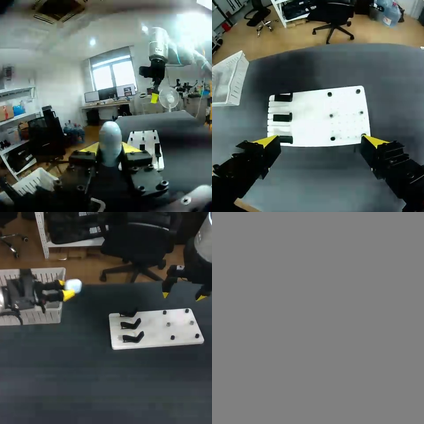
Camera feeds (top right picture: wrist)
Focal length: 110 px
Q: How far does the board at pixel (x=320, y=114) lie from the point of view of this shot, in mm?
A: 300 millimetres.
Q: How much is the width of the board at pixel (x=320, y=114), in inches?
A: 6.2 inches.
